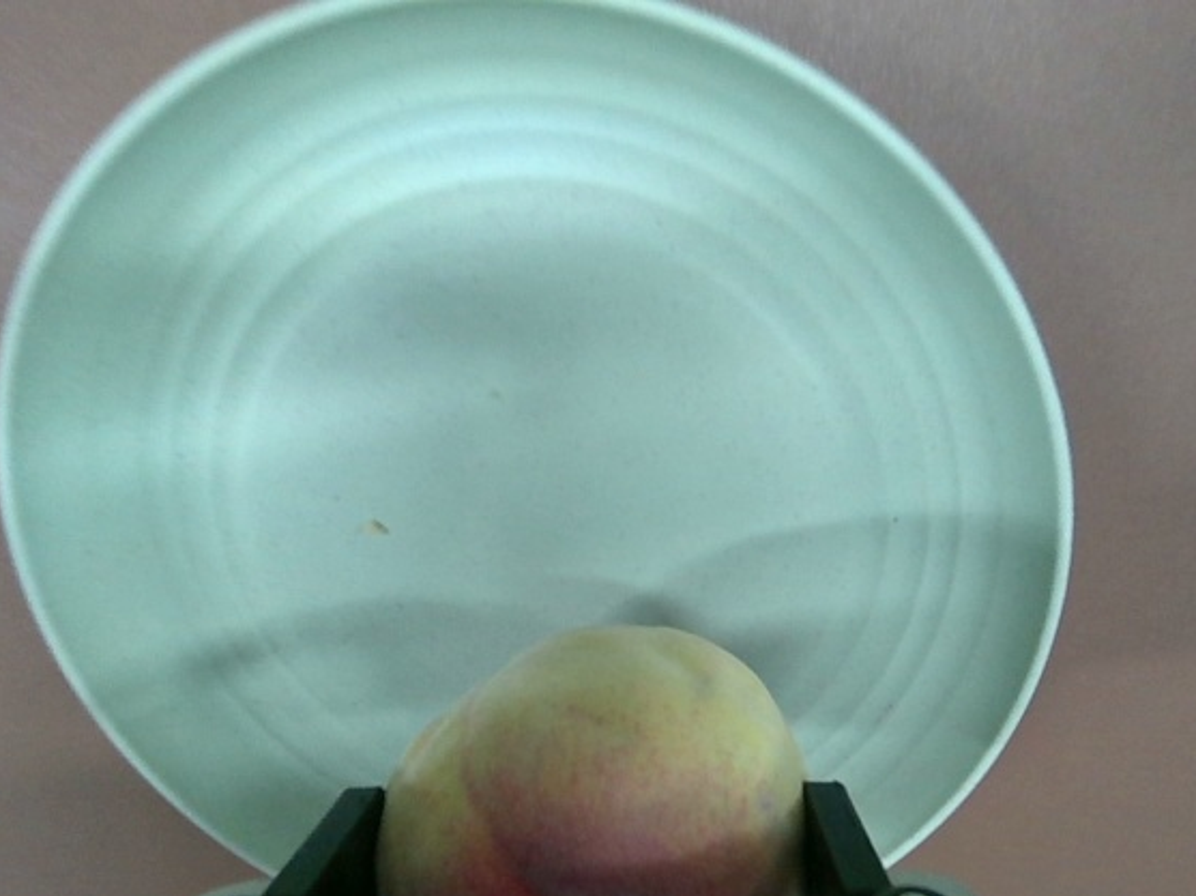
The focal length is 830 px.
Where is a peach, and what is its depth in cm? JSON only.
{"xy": [591, 847], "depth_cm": 12.7}
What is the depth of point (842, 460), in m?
0.17
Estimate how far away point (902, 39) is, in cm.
15.1
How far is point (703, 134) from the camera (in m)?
0.15
